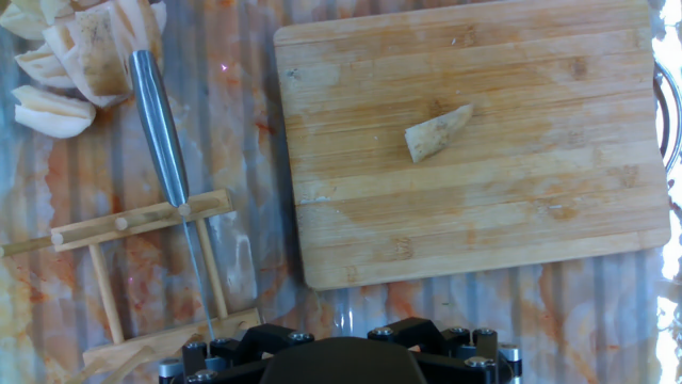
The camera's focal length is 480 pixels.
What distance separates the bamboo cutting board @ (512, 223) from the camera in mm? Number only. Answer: 435
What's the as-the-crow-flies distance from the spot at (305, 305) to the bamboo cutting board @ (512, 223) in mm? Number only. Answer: 203
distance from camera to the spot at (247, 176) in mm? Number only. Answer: 446
